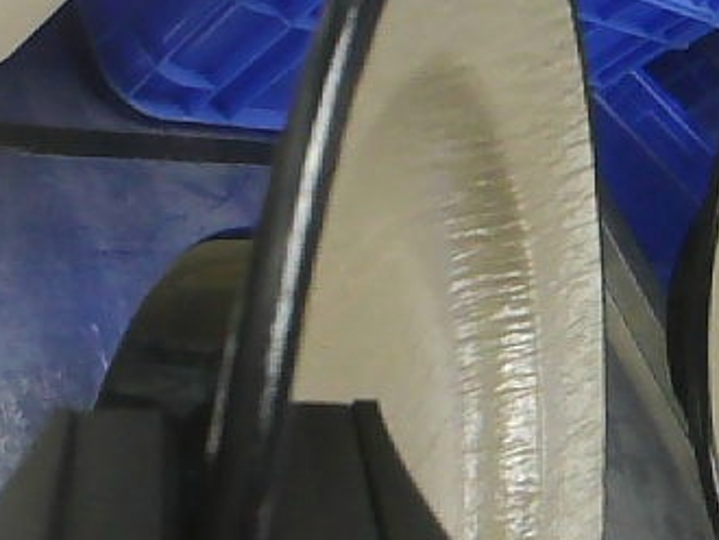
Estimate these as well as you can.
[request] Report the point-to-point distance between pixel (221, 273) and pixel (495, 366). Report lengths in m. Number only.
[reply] 0.098
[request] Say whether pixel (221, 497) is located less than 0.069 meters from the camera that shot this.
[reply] No
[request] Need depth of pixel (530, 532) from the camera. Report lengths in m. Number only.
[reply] 0.242
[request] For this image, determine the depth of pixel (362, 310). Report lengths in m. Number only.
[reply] 0.187
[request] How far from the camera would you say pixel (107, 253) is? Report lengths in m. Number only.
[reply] 0.469
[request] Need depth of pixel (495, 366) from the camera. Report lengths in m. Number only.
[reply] 0.235
